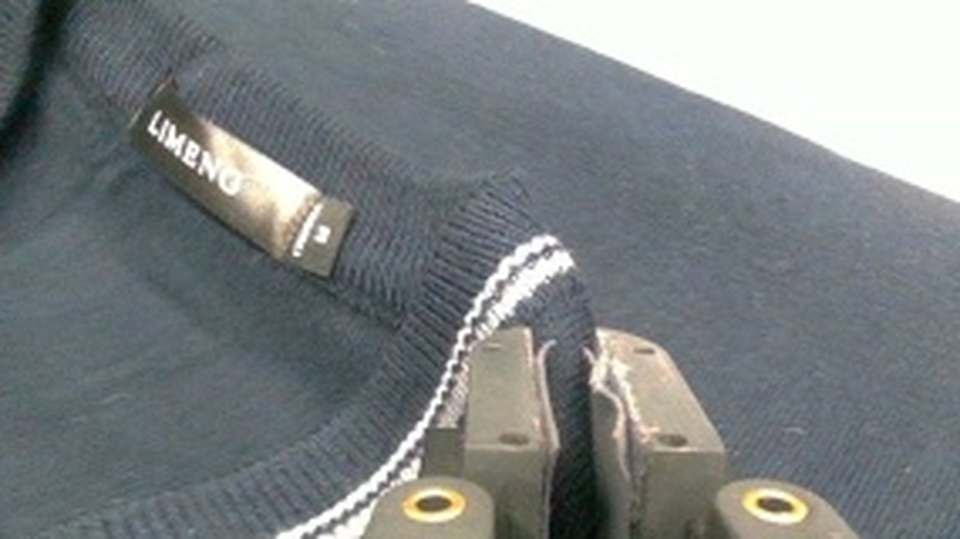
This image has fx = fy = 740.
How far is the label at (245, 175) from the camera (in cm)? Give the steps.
Actual span ≈ 1.8 cm
Edges: (217, 218), (262, 151)
Span in pixels = √((262 − 217)² + (218 − 151)²) = 81 px
Depth = focal length × actual span ÷ span in pixels = 740 × 1.8 ÷ 81 = 16.4 cm
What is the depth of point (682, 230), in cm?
18.7
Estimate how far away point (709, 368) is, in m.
0.17
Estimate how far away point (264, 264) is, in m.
0.16
